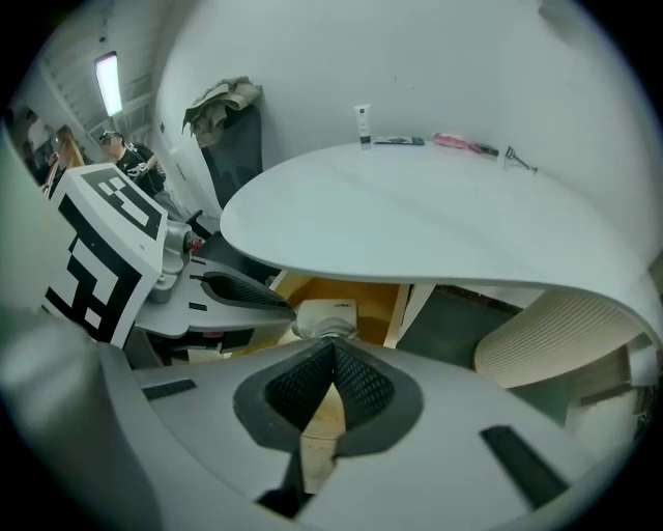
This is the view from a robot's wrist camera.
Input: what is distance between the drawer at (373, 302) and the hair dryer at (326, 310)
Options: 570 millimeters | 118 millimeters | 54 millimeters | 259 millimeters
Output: 118 millimeters
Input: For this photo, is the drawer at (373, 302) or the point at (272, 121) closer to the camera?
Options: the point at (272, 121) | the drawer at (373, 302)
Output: the drawer at (373, 302)
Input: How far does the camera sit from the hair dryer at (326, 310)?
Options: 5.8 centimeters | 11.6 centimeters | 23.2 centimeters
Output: 23.2 centimeters
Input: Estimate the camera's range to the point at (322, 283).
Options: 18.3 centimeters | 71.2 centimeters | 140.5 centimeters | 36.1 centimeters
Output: 36.1 centimeters
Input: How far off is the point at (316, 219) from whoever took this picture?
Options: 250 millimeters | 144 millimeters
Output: 144 millimeters
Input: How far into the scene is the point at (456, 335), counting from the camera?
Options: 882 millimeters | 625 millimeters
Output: 625 millimeters
